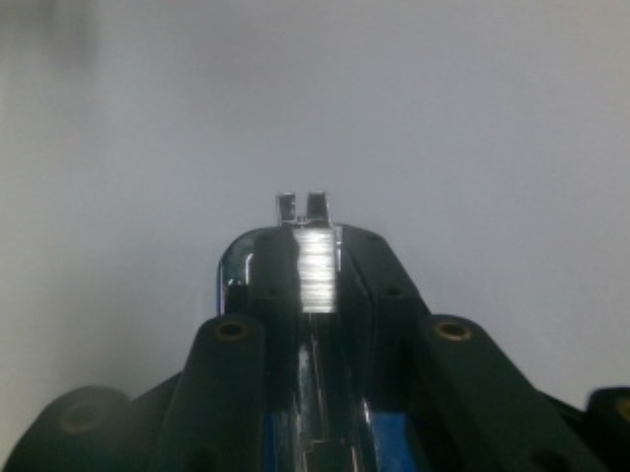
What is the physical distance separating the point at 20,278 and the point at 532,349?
18.0 cm

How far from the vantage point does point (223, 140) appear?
187 mm

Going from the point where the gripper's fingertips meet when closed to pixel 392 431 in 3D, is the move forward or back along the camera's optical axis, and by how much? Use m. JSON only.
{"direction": "back", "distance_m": 0.034}

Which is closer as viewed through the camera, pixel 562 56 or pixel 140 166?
pixel 140 166

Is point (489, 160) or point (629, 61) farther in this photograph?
point (629, 61)

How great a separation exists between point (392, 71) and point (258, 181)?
93 mm

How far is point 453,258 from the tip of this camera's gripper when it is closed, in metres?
0.071

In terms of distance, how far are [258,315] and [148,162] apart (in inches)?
5.05

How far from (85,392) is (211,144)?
14.2 cm

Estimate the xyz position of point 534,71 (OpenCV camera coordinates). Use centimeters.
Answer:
(10.6, -8.0, 21.8)

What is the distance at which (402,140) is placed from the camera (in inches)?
7.51

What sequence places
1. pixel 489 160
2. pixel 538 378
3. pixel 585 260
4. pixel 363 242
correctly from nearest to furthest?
pixel 363 242 → pixel 538 378 → pixel 585 260 → pixel 489 160

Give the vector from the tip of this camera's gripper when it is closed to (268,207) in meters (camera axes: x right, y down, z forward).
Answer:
(-0.017, -0.018, 0.057)

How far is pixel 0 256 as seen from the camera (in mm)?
152

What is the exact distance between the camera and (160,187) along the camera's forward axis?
17.2 cm

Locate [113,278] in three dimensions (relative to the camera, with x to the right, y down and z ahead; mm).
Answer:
(-74, 15, 150)

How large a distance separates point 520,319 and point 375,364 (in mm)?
95

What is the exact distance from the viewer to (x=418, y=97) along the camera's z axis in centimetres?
20.5

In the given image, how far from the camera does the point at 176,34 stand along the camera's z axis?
22.5 cm

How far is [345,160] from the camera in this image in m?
0.184

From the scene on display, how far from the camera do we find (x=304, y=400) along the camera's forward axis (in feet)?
0.279

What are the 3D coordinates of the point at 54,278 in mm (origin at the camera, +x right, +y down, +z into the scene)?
(-96, 16, 149)

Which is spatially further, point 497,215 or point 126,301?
point 497,215

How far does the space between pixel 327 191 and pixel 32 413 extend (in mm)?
128

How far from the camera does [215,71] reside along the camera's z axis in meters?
0.210

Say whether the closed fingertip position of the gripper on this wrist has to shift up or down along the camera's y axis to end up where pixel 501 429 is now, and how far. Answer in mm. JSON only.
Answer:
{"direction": "down", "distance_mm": 16}

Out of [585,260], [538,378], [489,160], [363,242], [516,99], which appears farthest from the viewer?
[516,99]
